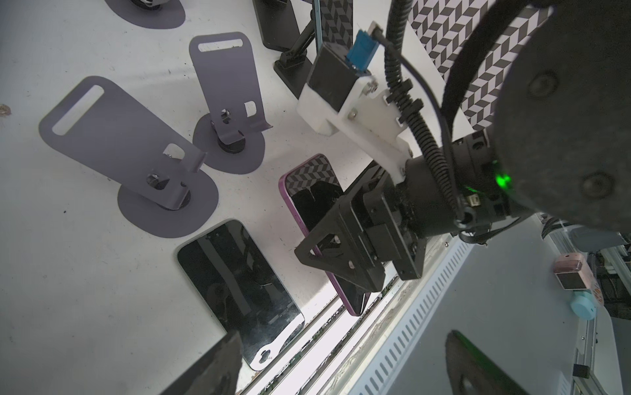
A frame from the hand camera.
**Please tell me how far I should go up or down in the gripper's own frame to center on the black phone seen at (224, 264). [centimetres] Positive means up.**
-7.3

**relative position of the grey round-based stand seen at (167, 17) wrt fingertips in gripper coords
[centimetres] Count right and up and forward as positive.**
(-22.8, 17.3, 31.9)

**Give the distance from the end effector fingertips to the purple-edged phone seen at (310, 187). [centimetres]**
12.9

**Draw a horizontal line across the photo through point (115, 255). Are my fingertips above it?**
no

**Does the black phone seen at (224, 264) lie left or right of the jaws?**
left

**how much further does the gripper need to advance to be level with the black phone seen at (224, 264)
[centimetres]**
13.4

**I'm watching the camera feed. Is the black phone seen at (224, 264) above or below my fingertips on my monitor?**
above

